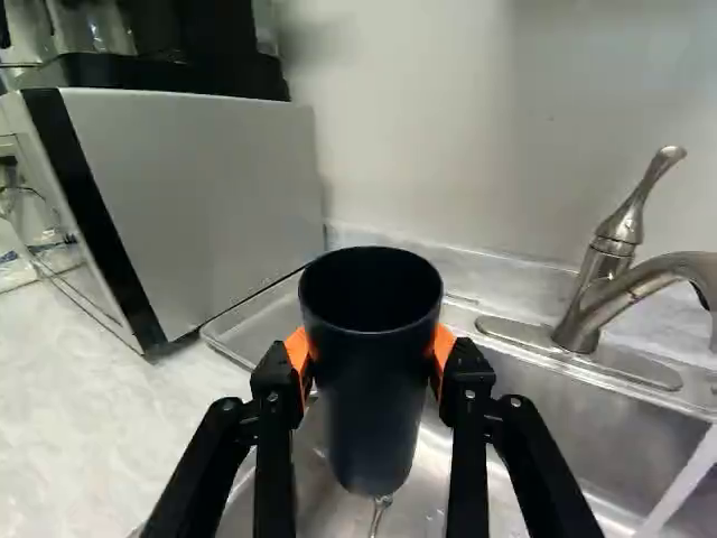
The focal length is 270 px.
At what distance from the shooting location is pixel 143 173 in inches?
11.15

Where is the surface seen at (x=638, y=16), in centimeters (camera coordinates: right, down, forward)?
(31.9, -31.5, 29.1)

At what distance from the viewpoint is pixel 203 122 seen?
0.323 m

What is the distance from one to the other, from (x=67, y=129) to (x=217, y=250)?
19.0 cm

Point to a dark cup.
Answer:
(373,420)

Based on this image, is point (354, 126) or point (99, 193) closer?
point (99, 193)

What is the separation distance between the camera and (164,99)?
0.285 meters

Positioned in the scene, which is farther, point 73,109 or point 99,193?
point 99,193

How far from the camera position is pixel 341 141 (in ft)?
1.797

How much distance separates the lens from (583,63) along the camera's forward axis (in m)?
0.334

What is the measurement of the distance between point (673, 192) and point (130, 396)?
74.8cm

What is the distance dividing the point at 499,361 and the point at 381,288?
1.030ft

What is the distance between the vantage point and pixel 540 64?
355 millimetres

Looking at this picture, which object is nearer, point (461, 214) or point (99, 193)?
point (99, 193)

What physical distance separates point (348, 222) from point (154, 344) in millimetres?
418

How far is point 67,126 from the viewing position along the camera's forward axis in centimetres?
22.7

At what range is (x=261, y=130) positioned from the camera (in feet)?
1.299

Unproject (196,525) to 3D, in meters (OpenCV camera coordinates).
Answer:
(-0.056, 0.080, 0.086)
